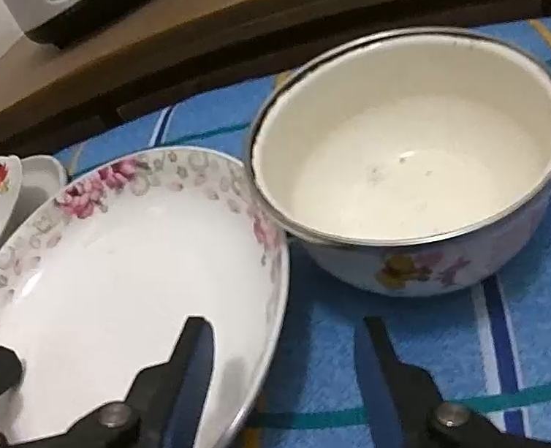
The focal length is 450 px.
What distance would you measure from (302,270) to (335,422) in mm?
60

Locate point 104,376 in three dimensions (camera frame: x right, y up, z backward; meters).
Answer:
(-0.069, -0.061, -0.164)

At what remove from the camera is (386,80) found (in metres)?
0.172

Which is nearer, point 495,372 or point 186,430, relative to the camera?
point 186,430

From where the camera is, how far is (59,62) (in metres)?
0.355

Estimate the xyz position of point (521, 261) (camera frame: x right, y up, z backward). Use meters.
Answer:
(0.083, -0.013, -0.135)

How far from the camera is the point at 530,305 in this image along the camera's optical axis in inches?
4.88

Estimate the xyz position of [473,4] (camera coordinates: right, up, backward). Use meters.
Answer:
(0.128, 0.141, -0.244)

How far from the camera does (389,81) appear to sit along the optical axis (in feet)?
0.566

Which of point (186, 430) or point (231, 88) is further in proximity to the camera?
point (231, 88)

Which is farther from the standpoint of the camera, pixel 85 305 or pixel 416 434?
pixel 85 305

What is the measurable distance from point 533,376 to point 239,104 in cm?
21.0

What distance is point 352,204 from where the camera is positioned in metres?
0.179

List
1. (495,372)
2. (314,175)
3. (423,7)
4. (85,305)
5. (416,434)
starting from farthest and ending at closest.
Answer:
(423,7) → (85,305) → (314,175) → (495,372) → (416,434)

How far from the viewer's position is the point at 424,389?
0.267 feet

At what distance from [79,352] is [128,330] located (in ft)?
0.091

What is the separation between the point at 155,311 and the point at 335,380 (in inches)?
3.15

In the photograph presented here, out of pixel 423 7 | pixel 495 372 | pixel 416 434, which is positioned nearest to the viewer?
pixel 416 434

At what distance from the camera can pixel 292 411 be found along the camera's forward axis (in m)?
0.133

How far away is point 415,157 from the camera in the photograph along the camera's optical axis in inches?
7.14

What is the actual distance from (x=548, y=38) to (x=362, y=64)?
5.01 inches

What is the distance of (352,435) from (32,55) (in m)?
0.530

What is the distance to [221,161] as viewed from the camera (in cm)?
18.2
